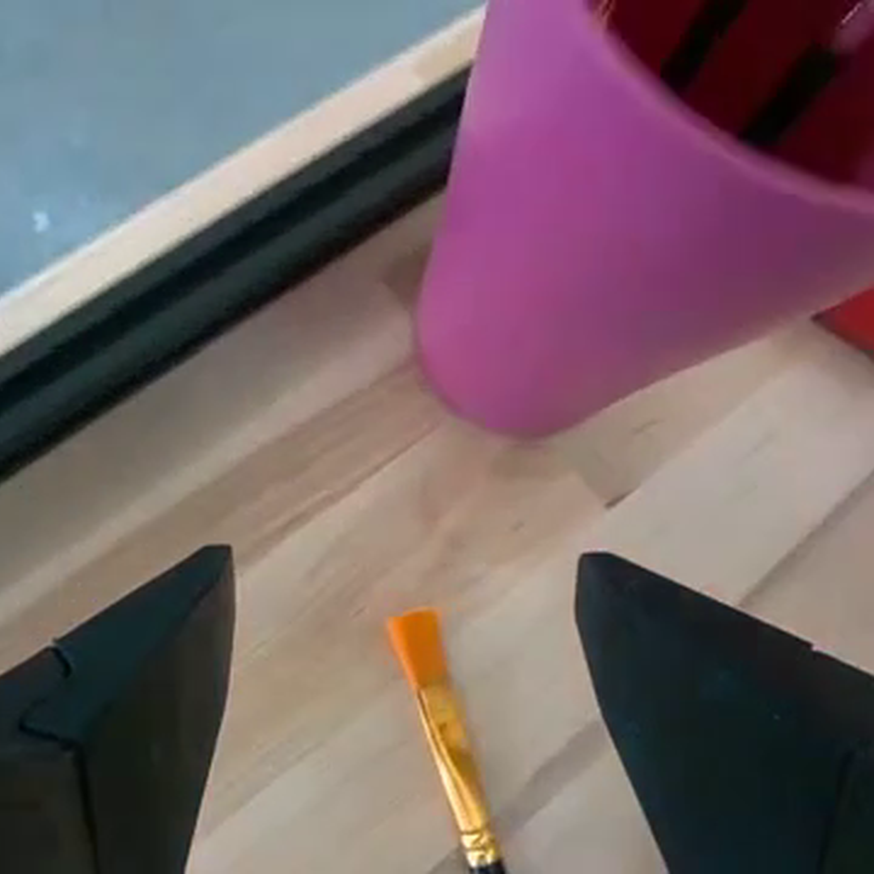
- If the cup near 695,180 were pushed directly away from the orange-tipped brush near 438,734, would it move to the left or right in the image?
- Right.
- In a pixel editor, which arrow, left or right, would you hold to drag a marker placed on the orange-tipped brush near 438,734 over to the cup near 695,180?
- Right.
